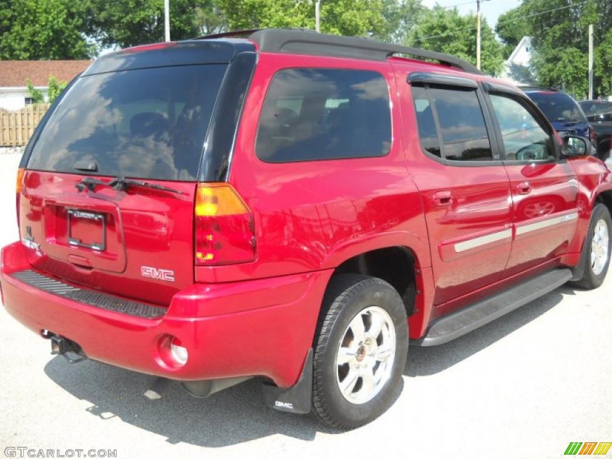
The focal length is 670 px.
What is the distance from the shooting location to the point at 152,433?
11.5ft

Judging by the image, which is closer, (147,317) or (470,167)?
(147,317)

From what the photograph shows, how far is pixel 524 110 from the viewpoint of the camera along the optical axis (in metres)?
5.10

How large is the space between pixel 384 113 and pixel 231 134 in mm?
1110

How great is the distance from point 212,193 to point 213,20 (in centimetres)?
6185

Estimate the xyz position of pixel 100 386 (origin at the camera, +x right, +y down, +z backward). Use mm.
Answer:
(-1251, 957, -4065)

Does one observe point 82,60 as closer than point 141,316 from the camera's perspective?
No

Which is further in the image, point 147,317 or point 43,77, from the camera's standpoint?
point 43,77

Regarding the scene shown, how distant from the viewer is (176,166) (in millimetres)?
2945

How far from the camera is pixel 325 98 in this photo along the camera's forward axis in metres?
3.38

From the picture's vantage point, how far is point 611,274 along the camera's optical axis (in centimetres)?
674

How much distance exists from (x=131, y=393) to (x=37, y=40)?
60.0 metres

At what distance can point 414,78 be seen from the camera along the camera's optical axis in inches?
154

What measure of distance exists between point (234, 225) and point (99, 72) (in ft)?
4.65

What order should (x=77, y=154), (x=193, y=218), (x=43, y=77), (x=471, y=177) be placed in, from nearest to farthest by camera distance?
1. (x=193, y=218)
2. (x=77, y=154)
3. (x=471, y=177)
4. (x=43, y=77)

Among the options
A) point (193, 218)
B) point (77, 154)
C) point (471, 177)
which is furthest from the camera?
point (471, 177)

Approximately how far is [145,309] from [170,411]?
96 cm

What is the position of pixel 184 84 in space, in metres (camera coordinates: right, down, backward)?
(-0.56, -0.67, -3.11)

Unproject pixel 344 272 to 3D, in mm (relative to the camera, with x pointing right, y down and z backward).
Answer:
(204, 233, -3586)

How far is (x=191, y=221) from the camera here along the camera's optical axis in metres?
2.88

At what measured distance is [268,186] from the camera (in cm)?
297

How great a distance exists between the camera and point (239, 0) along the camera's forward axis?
1617 inches

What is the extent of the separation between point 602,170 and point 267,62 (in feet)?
13.3
